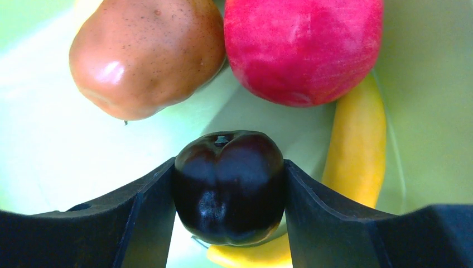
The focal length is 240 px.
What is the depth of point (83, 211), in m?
0.033
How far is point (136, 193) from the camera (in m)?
0.081
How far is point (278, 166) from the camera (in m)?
0.113
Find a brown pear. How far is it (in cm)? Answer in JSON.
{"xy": [145, 52], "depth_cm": 11.5}
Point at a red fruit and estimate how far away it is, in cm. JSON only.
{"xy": [304, 47], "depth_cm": 9.2}
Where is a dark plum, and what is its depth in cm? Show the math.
Position in the image: (228, 184)
Edge pixels: (172, 188), (285, 188)
Size in the image = 285 - 172 = 113 px
Physical size ≈ 5.1 cm
Depth = focal length × physical size / size in the image = 240 × 5.1 / 113 = 10.8 cm
